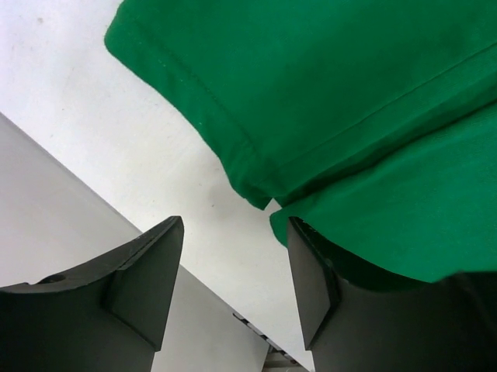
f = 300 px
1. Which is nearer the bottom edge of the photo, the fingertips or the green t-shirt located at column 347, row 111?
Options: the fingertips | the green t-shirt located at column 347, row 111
the fingertips
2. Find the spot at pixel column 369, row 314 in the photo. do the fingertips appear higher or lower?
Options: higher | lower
higher
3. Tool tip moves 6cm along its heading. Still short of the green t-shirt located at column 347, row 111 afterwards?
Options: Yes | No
No
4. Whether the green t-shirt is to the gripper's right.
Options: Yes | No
Yes
